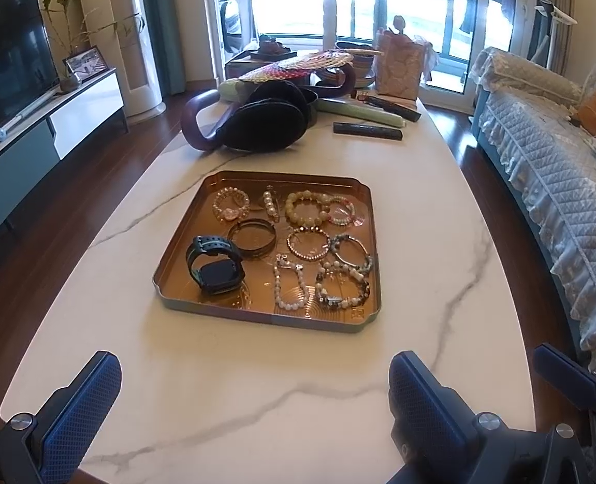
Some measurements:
Query: Relative to the camera, is the spot at pixel (x=104, y=108) farther off than the spot at pixel (x=448, y=34)? Write 1 for yes and 0 for no.
Result: 0
Query: checking depth order, the spot at pixel (x=148, y=209) or the spot at pixel (x=421, y=271) nearer the camera?
Result: The spot at pixel (x=421, y=271), I think.
Query: Distance from camera: which is greater, the spot at pixel (x=76, y=85) or the spot at pixel (x=148, y=316)?
Result: Farther: the spot at pixel (x=76, y=85)
